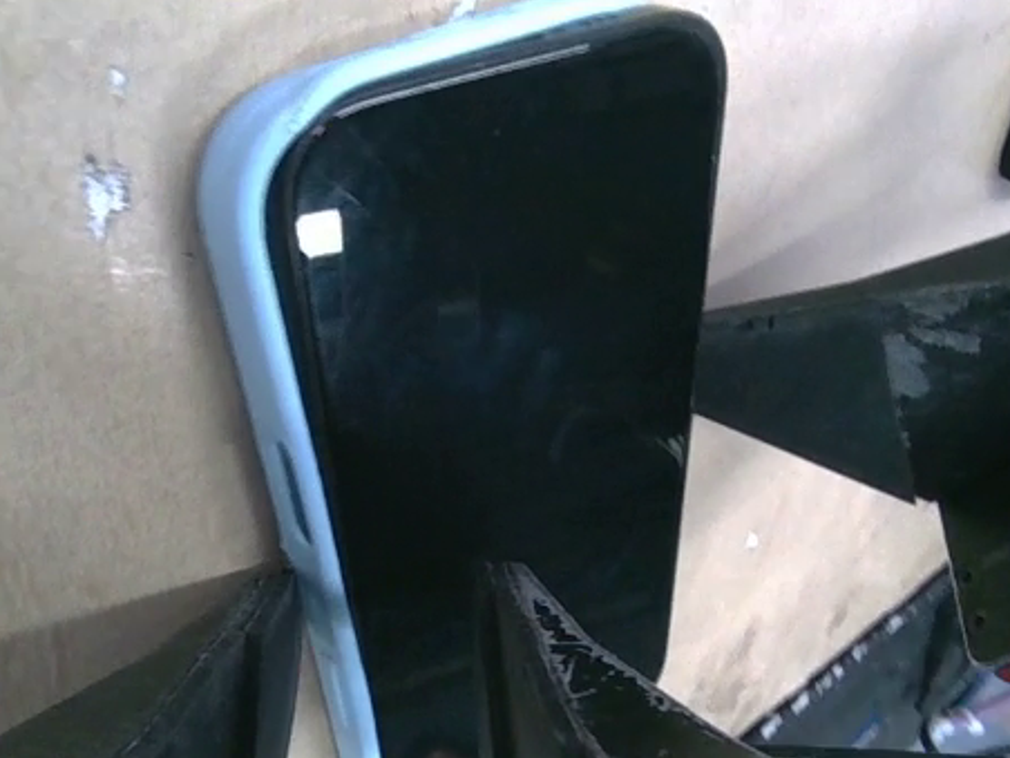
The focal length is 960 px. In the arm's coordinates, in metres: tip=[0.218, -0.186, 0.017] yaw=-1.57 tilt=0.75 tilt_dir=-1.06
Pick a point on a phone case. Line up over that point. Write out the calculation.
Phone case: pixel (280, 110)
Going straight down, the gripper lands at: (386, 585)
Gap right in the image ≈ -0.013 m
Gap up in the image ≈ 0.072 m
Image right, in the arm's axes = (cos(yaw), sin(yaw)) = (cos(-1.57), sin(-1.57)) = (0.001, -1.000)
Image up, in the arm's axes = (-sin(yaw), cos(yaw)) = (1.000, 0.001)
Move = gap right · image right + gap up · image up = -0.013 · (0.001, -1.000) + 0.072 · (1.000, 0.001) = (0.072, 0.013) m
New position = tip + move = (0.218, -0.186) + (0.072, 0.013) = (0.290, -0.173) m
Length of the move = √(0.072² + 0.013²) = 0.073 m
Lined up before moving (within 0.02 m)? 0.073 ≥ 0.02, so no
